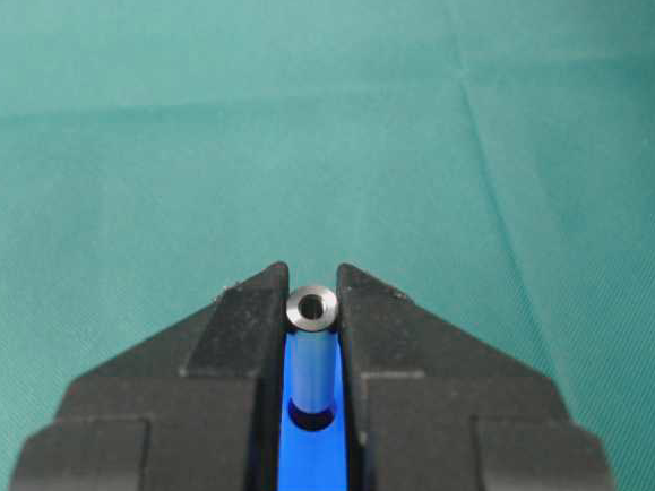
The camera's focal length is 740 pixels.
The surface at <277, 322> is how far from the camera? Approximately 12.7 cm
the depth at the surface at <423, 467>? Approximately 8.0 cm
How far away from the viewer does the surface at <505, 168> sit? Approximately 30.5 cm
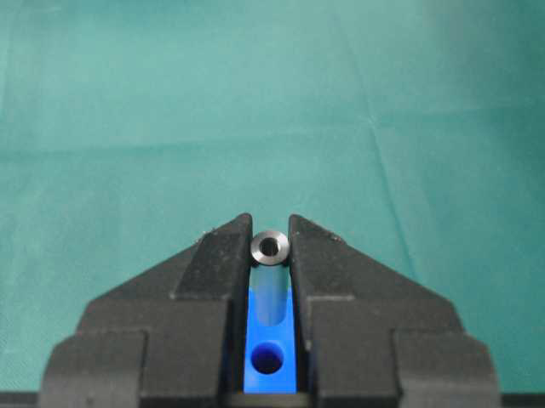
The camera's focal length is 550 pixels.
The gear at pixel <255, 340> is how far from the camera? Approximately 22.9 cm
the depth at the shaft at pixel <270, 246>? Approximately 14.8 cm
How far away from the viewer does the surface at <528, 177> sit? Approximately 33.2 cm
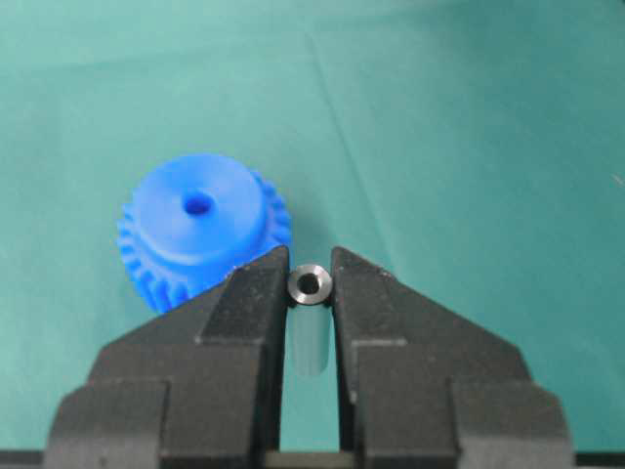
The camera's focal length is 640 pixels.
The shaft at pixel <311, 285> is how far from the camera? Approximately 14.5 cm
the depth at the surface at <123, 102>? Approximately 37.9 cm
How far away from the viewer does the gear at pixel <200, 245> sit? Approximately 26.8 cm
